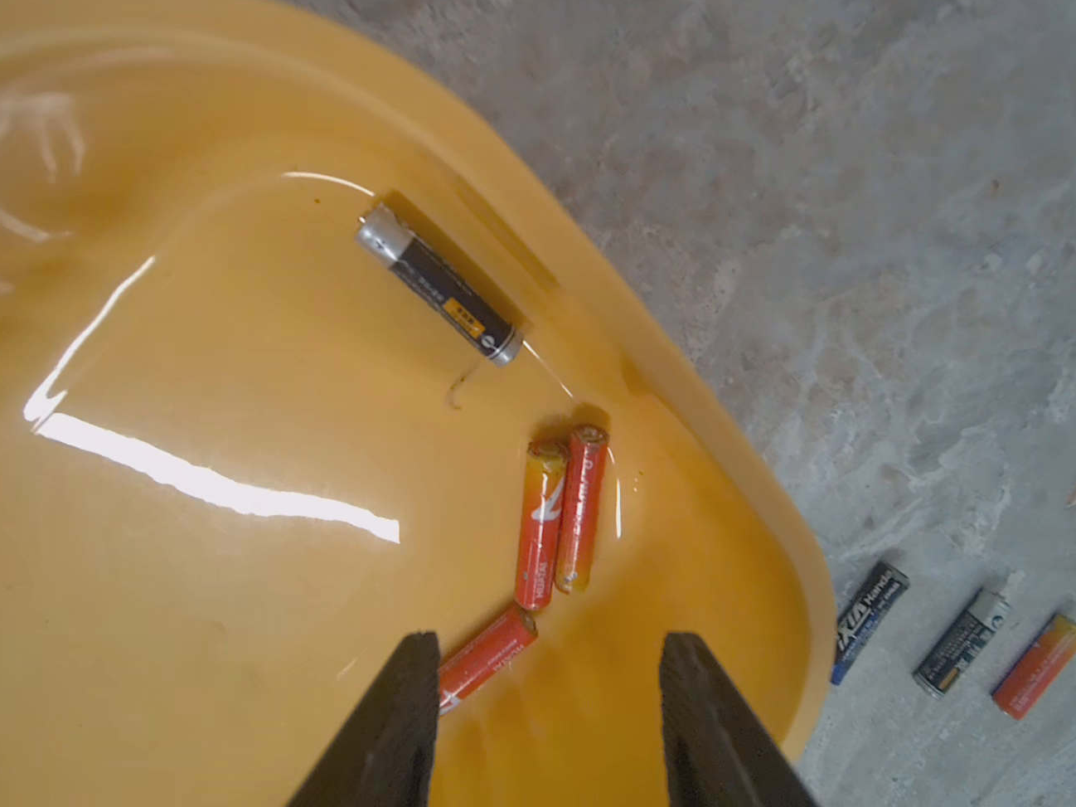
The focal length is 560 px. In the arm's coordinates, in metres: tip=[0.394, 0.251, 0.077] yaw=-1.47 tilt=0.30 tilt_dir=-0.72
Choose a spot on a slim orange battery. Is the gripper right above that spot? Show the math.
Slim orange battery: at (586, 445)
Where the gripper would land: (504, 479)
Error right in the picture ≈ 0.021 m
Error up in the picture ≈ 0.011 m
Picture right, in the arm's axes = (cos(yaw), sin(yaw)) = (cos(-1.47), sin(-1.47)) = (0.101, -0.995)
Picture up, in the arm's axes = (-sin(yaw), cos(yaw)) = (0.995, 0.101)
Move = error right × picture right + error up × picture up = 0.021 × (0.101, -0.995) + 0.011 × (0.995, 0.101) = (0.013, -0.020) m
Target = tip + move = (0.394, 0.251) + (0.013, -0.020) = (0.407, 0.231) m
Length of the move = √(0.013² + (-0.020)²) = 0.024 m
Lined up (within 0.02 m)? 0.024 ≥ 0.02, so no
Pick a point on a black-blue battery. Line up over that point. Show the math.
Black-blue battery: at (884, 584)
Where the gripper would land: (504, 479)
Error right in the picture ≈ 0.130 m
Error up in the picture ≈ -0.049 m
Picture right, in the arm's axes = (cos(yaw), sin(yaw)) = (cos(-1.47), sin(-1.47)) = (0.101, -0.995)
Picture up, in the arm's axes = (-sin(yaw), cos(yaw)) = (0.995, 0.101)
Move = error right × picture right + error up × picture up = 0.130 × (0.101, -0.995) + (-0.049) × (0.995, 0.101) = (-0.036, -0.134) m
Target = tip + move = (0.394, 0.251) + (-0.036, -0.134) = (0.358, 0.117) m
Length of the move = √((-0.036)² + (-0.134)²) = 0.139 m
Lined up to begin with (within 0.02 m)? 0.139 ≥ 0.02, so no
